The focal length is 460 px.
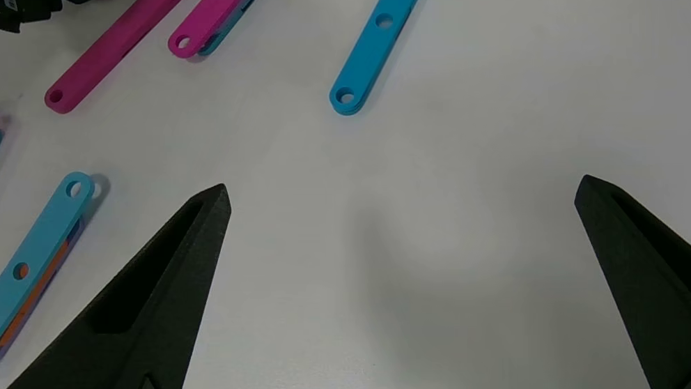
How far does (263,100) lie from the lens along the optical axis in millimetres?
262

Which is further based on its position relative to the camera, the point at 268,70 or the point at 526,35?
the point at 268,70

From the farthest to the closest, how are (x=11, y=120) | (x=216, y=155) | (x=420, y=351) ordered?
(x=11, y=120) > (x=216, y=155) > (x=420, y=351)

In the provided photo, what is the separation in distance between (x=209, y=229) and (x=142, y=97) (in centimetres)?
20.3

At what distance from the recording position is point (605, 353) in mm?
185

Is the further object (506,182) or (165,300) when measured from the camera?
(506,182)

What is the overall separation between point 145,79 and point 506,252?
232 mm

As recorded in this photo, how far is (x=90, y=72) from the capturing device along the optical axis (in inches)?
11.20

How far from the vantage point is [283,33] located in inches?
10.81

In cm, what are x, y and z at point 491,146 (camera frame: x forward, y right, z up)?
(22.6, 7.4, 2.4)

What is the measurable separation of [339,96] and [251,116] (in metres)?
0.05

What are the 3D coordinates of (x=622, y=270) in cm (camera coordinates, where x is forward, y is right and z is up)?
(9.5, 6.1, -1.6)

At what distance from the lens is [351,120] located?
246 mm

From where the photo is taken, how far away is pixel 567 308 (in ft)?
0.64

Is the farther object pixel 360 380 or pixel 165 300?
pixel 360 380

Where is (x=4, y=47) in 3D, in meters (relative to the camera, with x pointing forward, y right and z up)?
(0.317, -0.227, 0.098)

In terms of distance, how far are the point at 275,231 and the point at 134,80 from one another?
0.452 ft

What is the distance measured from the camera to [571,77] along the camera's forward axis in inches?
9.03

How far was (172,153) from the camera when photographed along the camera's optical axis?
0.860 feet

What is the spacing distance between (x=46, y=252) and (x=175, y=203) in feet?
0.23

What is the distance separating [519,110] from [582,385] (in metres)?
0.13

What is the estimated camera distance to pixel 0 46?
0.32 meters

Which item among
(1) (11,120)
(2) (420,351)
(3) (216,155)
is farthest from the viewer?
(1) (11,120)
